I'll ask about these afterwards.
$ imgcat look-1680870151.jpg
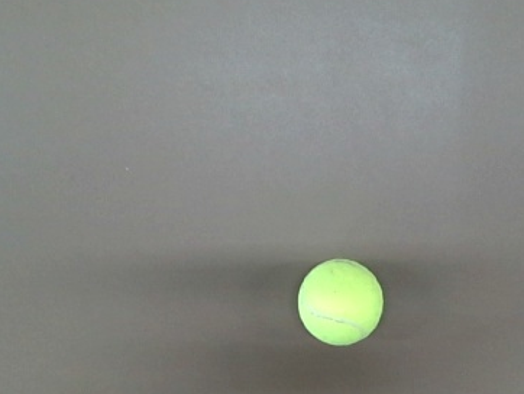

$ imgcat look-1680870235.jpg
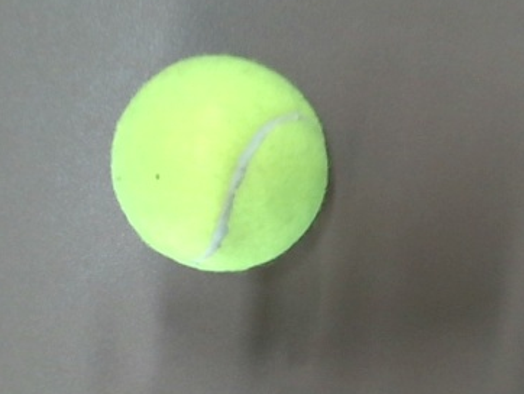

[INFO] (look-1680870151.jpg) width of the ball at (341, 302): 0.066 m.
